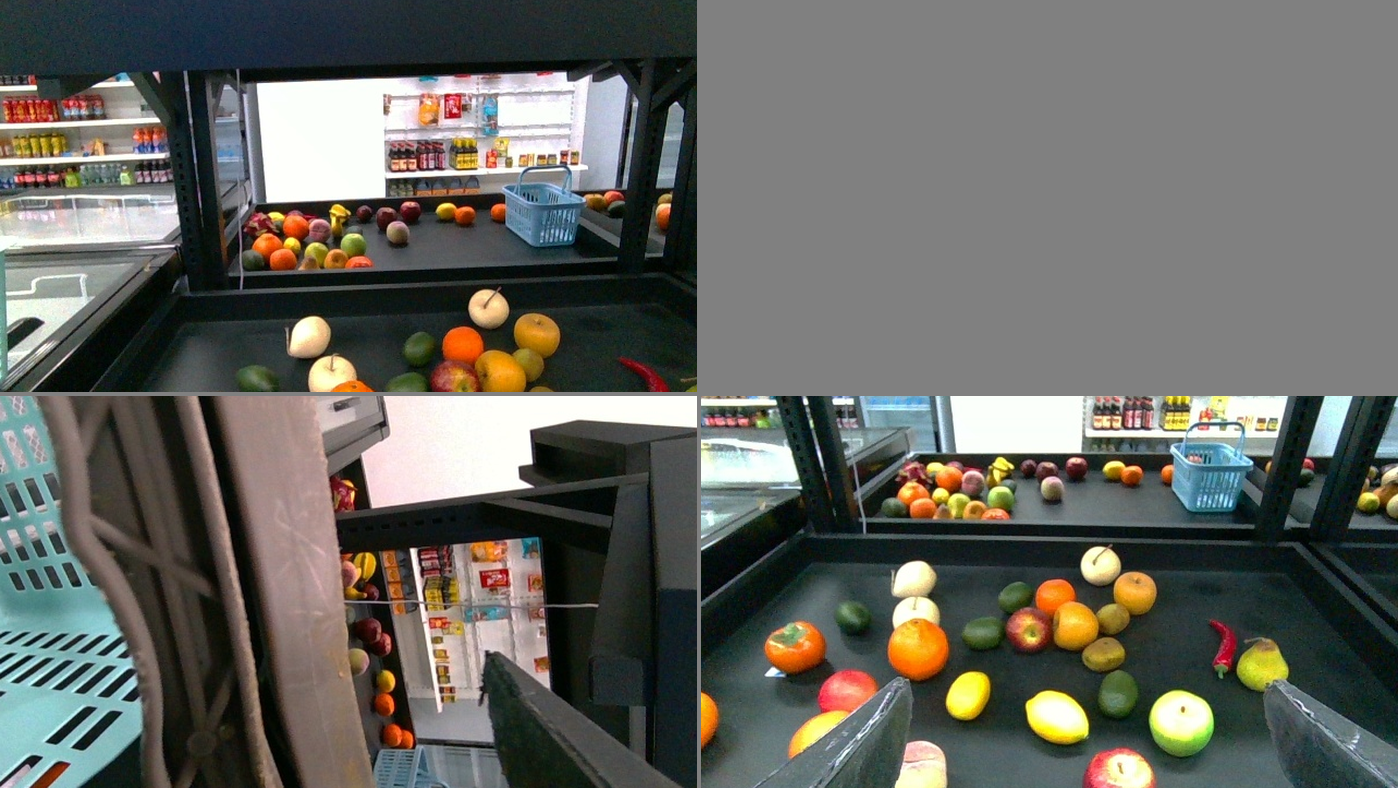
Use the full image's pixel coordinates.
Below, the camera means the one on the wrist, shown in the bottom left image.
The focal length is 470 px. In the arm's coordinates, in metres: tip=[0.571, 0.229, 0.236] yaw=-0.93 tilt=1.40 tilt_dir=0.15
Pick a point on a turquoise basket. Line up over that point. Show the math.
Turquoise basket: pixel (23, 575)
Spot straight below the gripper: (364, 663)
Offset right in the image ~ 0.090 m (measured parallel to the ground, though from here the point appears left of the landing spot)
Offset up in the image ~ 0.112 m
Image right, in the arm's axes = (cos(yaw), sin(yaw)) = (cos(-0.93), sin(-0.93)) = (0.598, -0.802)
Image up, in the arm's axes = (-sin(yaw), cos(yaw)) = (0.802, 0.598)
Move = offset right * image right + offset up * image up = 0.090 * (0.598, -0.802) + 0.112 * (0.802, 0.598) = (0.144, -0.005) m
New position = tip + move = (0.571, 0.229) + (0.144, -0.005) = (0.715, 0.224) m
Length of the move = sqrt(0.144**2 + (-0.005)**2) = 0.144 m
Already lined up (within 0.02 m)? 0.144 >= 0.02, so no
